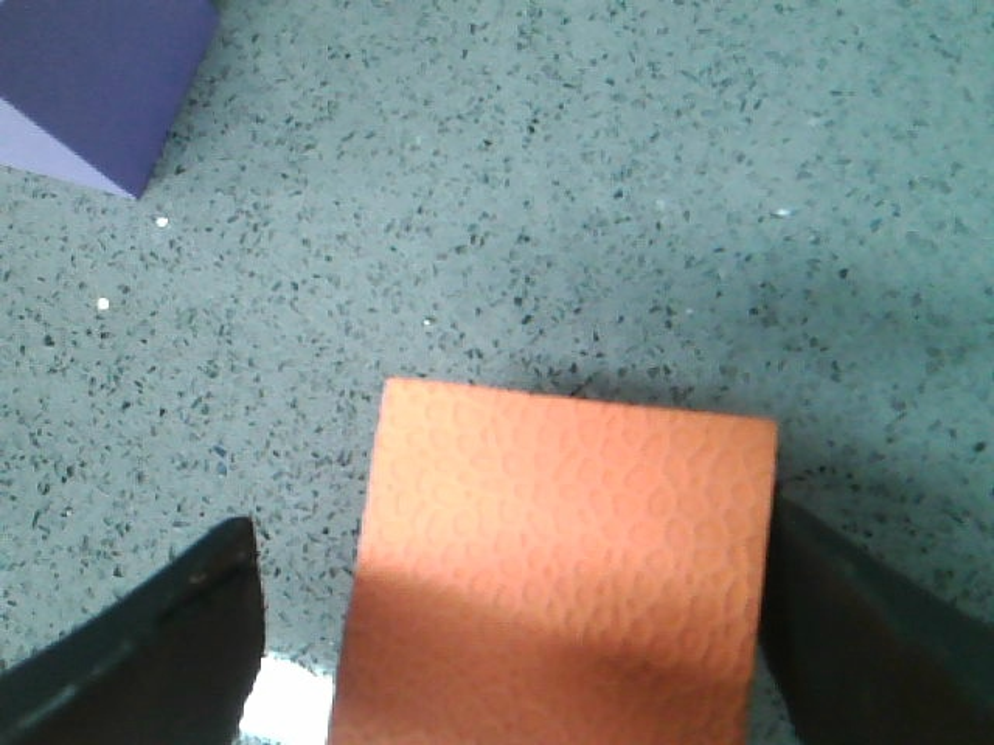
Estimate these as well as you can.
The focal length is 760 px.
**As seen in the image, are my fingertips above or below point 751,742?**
above

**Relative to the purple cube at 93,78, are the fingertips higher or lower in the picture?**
lower

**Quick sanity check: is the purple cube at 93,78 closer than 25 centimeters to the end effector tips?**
yes

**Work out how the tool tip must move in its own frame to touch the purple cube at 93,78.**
9.6 centimeters to the left, then 6.8 centimeters up, then 9.2 centimeters forward

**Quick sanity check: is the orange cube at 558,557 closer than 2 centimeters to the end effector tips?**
yes

